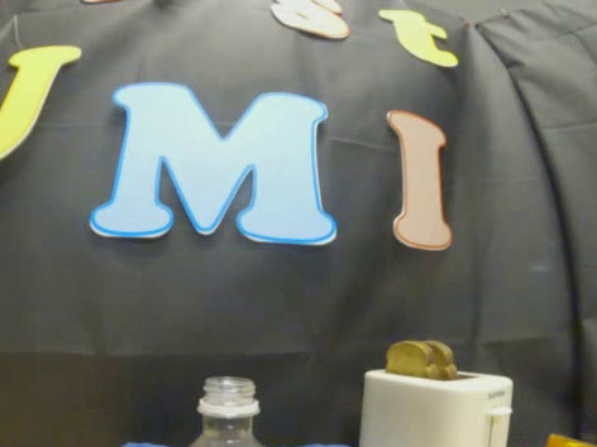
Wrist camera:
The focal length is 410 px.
Prompt: Give me the range from the camera to point (x=221, y=212). Tell me briefly.
Response: Looking through the camera, point (x=221, y=212) is about 587 mm away.

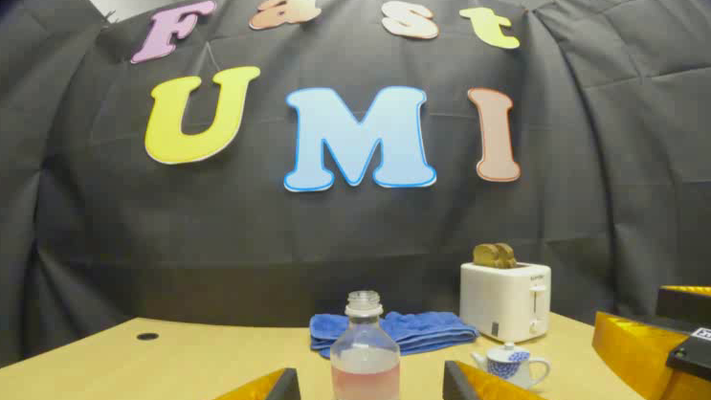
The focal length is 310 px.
Prompt: Give me the range from the camera to the toaster located at (x=505, y=300). Tell me briefly.
Response: Looking through the camera, the toaster located at (x=505, y=300) is about 497 mm away.

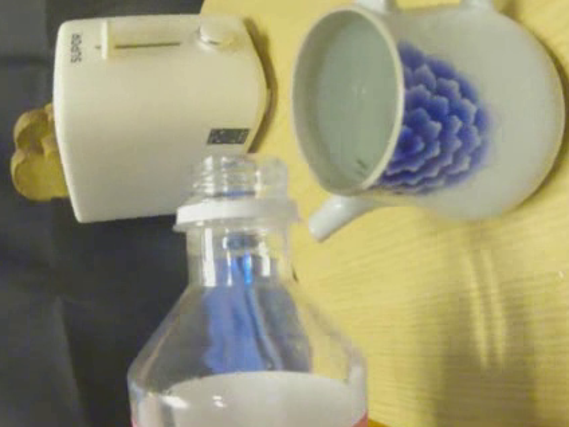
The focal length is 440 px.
Prompt: Give me the range from the camera to the toaster located at (x=159, y=113). Tell me briefly.
Response: Looking through the camera, the toaster located at (x=159, y=113) is about 275 mm away.

